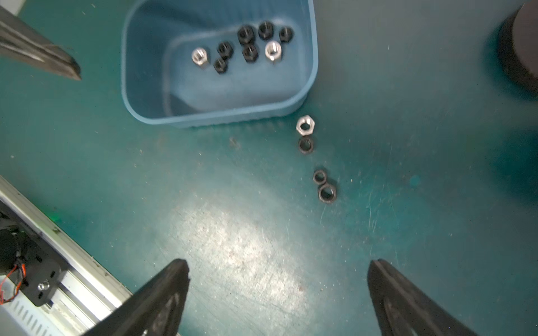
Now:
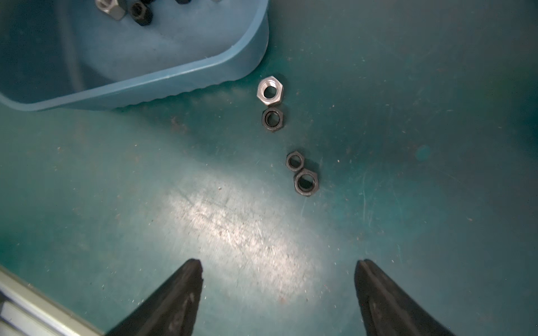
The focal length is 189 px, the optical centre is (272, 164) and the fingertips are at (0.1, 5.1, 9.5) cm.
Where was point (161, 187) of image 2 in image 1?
[214, 187]
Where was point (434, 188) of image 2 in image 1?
[423, 208]
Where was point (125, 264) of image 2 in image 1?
[176, 246]
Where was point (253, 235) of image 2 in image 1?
[281, 232]
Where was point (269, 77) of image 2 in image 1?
[306, 116]
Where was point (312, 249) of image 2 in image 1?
[327, 247]
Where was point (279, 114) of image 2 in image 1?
[311, 142]
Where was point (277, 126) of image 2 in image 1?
[308, 151]
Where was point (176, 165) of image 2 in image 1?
[228, 172]
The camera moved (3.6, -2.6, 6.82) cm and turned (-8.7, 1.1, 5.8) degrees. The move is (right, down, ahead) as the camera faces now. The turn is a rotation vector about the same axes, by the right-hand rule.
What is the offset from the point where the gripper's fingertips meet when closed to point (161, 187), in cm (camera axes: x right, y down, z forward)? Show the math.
In image 1: (214, 187)
Lens distortion: small
With the camera's turn undone = (214, 187) rotated by (8.7, -1.1, -5.8) degrees = (212, 164)
Shift in x = 212 - 161 = 51 px
Pixels from centre = 212 - 272 = -60 px
Depth = (focal length × move right - pixels from centre × move ahead) / shift = (189 × 3.6 - (-60) × 6.82) / 51 = (680.4 - (-409.2)) / 51 = 1089.6 / 51 = 21.4 cm
Right of the camera ≈ -12.7 cm
Down from the camera ≈ 2.4 cm
From the fingertips = (right, down, depth) - fingertips = (-12.7, 2.4, 21.4) - (0.1, 5.1, 9.5) = (-12.8, -2.7, 11.9) cm
Is that point where the fingertips would close? no
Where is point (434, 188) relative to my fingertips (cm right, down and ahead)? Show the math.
In image 1: (423, 208)
Lens distortion: small, but non-square pixels can throw off triangulation
Estimated depth ≈ 18.1 cm
Right of the camera = (x - centre x) × depth / focal length = (434 - 272) × 18.1 / 189 = 15.5 cm
Down from the camera = (y - centre y) × depth / focal length = (188 - 164) × 18.1 / 189 = 2.3 cm
From the fingertips = (right, down, depth) - fingertips = (15.5, 2.3, 18.1) - (0.1, 5.1, 9.5) = (15.4, -2.8, 8.6) cm
Is that point where the fingertips would close? no
